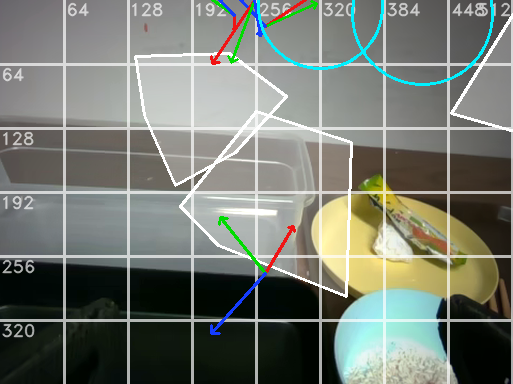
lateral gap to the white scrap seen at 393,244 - 11.8 centimetres to the right
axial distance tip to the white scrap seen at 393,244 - 22.4 centimetres
